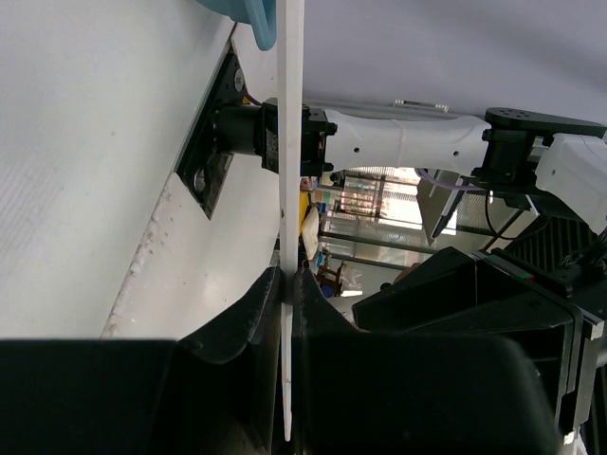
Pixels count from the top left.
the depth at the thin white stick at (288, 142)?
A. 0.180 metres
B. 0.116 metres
B
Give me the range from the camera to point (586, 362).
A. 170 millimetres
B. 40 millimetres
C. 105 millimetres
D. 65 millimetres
A
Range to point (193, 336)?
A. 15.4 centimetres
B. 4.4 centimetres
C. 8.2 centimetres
C
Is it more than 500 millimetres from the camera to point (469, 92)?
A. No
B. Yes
B
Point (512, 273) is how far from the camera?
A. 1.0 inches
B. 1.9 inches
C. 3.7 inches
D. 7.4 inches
D
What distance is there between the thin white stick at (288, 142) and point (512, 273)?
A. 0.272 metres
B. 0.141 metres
B
